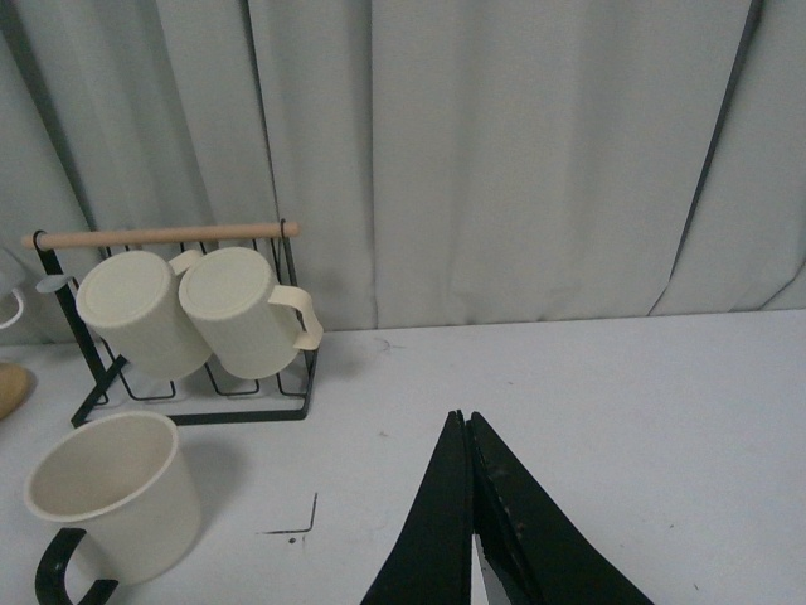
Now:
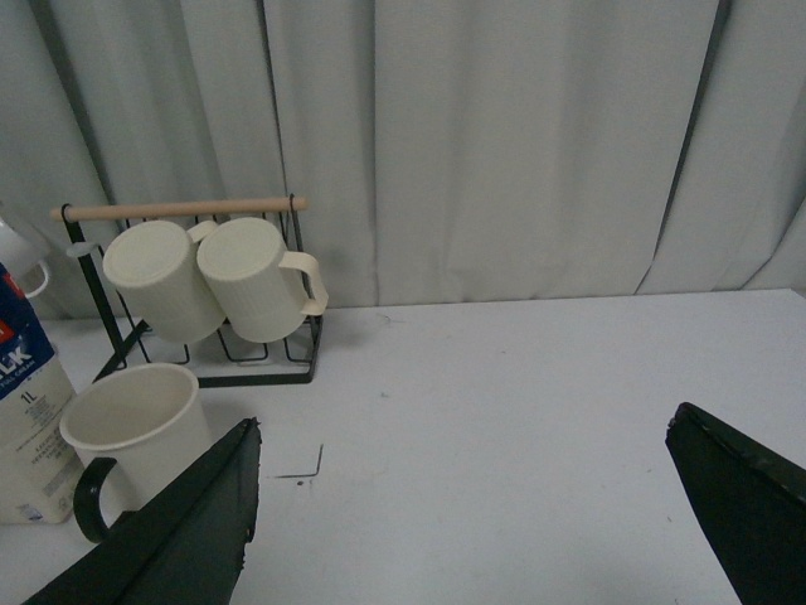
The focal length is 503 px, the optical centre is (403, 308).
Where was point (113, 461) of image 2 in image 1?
[82, 533]
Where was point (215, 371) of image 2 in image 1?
[204, 406]
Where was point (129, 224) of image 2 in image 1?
[108, 251]
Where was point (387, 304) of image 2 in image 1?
[386, 327]
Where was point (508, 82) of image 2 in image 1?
[517, 96]
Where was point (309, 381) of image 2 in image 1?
[303, 417]
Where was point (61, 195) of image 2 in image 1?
[35, 218]
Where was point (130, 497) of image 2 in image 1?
[103, 565]
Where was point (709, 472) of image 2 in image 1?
on the gripper
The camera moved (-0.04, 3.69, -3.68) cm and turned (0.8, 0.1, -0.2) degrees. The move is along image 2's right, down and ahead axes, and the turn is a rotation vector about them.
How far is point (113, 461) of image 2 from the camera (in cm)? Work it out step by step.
In image 1: (82, 533)
Lens distortion: small
With the camera's turn undone = (82, 533) rotated by (-0.8, -0.1, 0.2) degrees = (78, 541)
Disparity in y = 541 − 461 = 80 px
Pixels from centre = 541 − 308 = 233 px
Depth = (focal length × move down − pixels from centre × move ahead) ÷ disparity = (503 × 3.69 − 233 × (-3.68)) ÷ 80 = (1856.07 − (-857.44)) ÷ 80 = 2713.51 ÷ 80 = 33.9 cm
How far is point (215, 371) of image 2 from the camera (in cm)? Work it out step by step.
In image 1: (204, 406)
Lens distortion: small
With the camera's turn undone = (204, 406) rotated by (-0.8, -0.1, 0.2) degrees = (202, 413)
Disparity in y = 413 − 371 = 42 px
Pixels from centre = 413 − 308 = 105 px
Depth = (focal length × move down − pixels from centre × move ahead) ÷ disparity = (503 × 3.69 − 105 × (-3.68)) ÷ 42 = (1856.07 − (-386.4)) ÷ 42 = 2242.47 ÷ 42 = 53.4 cm
